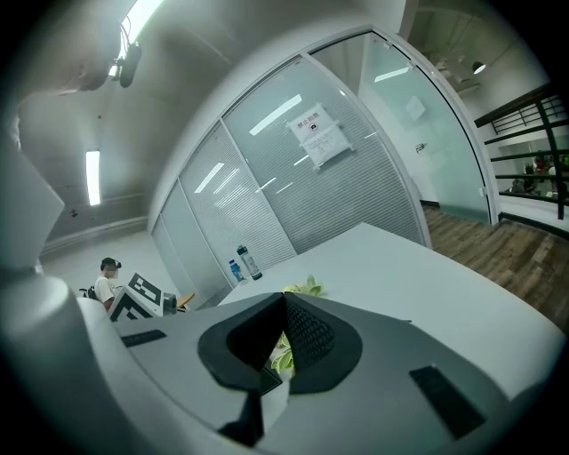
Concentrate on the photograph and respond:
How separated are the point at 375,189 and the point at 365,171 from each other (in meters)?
0.156

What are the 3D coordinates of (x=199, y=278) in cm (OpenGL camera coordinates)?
(-149.0, -91.5, -203.6)

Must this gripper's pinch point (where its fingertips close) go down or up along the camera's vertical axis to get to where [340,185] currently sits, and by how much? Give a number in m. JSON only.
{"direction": "up", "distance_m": 0.379}

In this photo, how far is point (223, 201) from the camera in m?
1.435

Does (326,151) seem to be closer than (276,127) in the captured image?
Yes

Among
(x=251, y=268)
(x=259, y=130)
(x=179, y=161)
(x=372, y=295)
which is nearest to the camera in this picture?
(x=372, y=295)

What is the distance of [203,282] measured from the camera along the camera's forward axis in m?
2.021

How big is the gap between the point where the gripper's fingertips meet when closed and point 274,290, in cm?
53.4

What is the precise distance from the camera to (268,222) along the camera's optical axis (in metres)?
1.278

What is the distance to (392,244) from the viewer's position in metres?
0.385

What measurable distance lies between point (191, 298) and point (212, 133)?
216.1 centimetres

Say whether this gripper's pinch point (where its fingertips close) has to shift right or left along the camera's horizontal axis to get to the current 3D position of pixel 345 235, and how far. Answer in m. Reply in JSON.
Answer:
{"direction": "right", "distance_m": 0.370}

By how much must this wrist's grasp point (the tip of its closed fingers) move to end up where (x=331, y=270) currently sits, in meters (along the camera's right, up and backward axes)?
(0.184, -0.116, -0.376)

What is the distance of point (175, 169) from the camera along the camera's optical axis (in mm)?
1687

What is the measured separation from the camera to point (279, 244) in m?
1.286

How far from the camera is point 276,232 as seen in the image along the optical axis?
127.3 centimetres

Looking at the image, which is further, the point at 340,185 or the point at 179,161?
the point at 179,161

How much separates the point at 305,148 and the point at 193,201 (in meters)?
1.609

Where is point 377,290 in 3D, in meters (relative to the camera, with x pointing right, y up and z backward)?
(0.221, -0.152, -0.265)

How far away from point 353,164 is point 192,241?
7.537 ft

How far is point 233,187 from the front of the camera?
1.345 m

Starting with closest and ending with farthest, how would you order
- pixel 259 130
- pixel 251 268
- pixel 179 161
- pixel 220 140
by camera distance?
1. pixel 251 268
2. pixel 259 130
3. pixel 220 140
4. pixel 179 161

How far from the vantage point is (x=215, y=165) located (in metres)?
1.379

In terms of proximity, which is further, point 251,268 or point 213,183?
point 213,183

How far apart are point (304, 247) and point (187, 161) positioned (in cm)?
193.2

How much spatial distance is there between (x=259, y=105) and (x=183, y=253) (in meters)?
2.530

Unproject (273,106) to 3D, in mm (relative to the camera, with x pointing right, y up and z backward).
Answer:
(-105, 1127, -1004)
